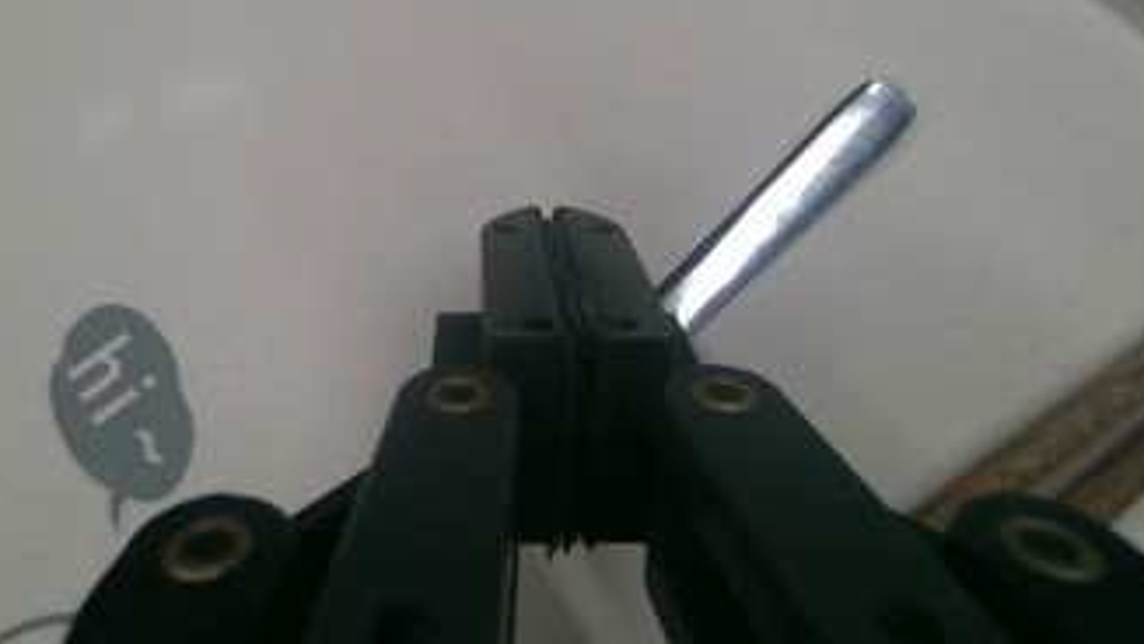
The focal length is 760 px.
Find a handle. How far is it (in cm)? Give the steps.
Pixel: (788, 197)
Opposite edges: (764, 180), (811, 227)
Apparent size = √((811 − 764)² + (227 − 180)²) = 66 px
True size ≈ 1.0 cm
Distance = focal length × true size / apparent size = 760 × 1.0 / 66 = 11.5 cm
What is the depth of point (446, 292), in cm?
11.7
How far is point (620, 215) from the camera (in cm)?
12.1
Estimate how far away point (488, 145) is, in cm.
12.9
